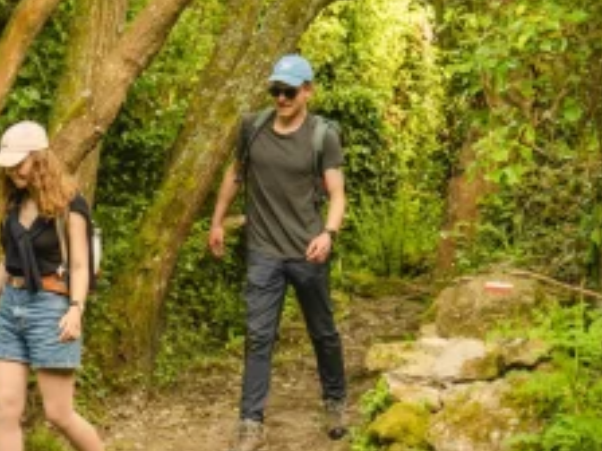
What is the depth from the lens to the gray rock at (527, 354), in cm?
749.4
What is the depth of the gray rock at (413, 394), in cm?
748.2
